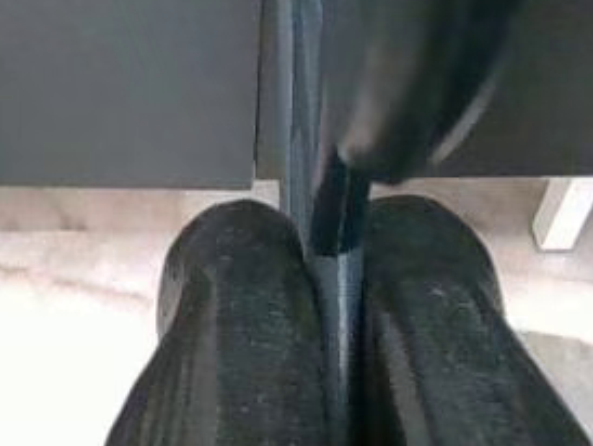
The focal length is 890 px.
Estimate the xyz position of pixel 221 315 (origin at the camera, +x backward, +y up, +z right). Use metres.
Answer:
(-0.072, -0.007, -0.006)

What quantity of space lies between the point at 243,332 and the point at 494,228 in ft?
3.19

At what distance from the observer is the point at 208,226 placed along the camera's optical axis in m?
0.09

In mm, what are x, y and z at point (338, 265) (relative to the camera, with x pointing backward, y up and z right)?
(-78, -4, 4)

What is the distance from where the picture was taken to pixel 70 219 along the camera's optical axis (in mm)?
979

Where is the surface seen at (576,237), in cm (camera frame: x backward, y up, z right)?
(-99.6, -1.4, 31.4)

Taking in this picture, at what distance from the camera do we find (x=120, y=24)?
1.941 ft

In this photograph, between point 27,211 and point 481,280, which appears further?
point 27,211

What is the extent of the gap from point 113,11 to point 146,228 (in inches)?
16.76

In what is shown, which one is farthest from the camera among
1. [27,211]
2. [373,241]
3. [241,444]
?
[27,211]

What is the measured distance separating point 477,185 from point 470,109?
101.1 cm

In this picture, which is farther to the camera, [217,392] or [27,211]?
[27,211]

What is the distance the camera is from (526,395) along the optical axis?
65 mm

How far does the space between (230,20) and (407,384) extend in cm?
55.1

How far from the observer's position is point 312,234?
79 mm

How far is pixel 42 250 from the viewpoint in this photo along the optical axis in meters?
0.95

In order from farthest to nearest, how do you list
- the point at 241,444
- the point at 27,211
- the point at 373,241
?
the point at 27,211 → the point at 373,241 → the point at 241,444

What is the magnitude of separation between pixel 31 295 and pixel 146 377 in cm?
88.8

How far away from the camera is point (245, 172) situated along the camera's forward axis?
2.377ft

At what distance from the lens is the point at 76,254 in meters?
0.95

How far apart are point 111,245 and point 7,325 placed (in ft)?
0.46

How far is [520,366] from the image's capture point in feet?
0.22
